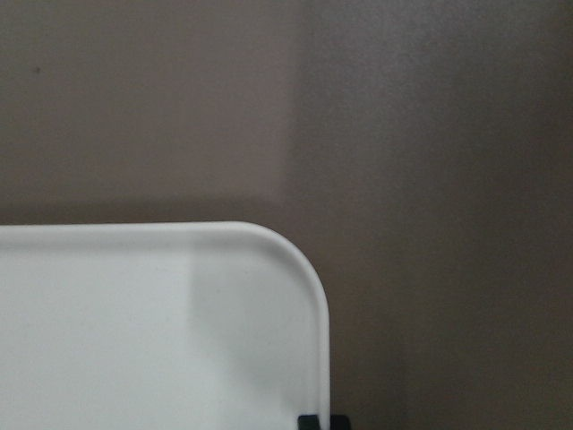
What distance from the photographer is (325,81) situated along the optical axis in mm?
163

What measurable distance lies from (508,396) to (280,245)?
99 millimetres

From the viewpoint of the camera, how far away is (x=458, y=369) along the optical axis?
15.2 cm

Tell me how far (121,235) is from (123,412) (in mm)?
70

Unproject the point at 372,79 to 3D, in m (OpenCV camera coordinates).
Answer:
(0.032, -0.052, 0.159)

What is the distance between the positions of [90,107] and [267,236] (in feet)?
0.331

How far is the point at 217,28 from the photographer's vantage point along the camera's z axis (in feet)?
0.564

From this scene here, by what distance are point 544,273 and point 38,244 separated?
19.7cm

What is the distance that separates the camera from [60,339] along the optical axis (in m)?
0.171

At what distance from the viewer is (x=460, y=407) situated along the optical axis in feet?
0.499

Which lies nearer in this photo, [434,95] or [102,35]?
[434,95]

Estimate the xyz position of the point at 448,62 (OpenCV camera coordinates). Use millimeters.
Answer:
(60, -56, 153)

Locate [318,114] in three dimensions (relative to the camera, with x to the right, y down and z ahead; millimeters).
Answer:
(12, -39, 163)

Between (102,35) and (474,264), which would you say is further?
(102,35)

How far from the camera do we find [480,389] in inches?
5.93

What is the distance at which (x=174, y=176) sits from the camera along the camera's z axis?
17.6cm

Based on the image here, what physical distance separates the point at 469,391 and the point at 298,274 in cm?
7.6

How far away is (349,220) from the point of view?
0.527 ft

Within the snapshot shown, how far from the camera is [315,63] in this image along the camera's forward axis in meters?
0.163

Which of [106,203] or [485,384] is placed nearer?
[485,384]

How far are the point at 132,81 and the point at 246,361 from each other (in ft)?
0.418
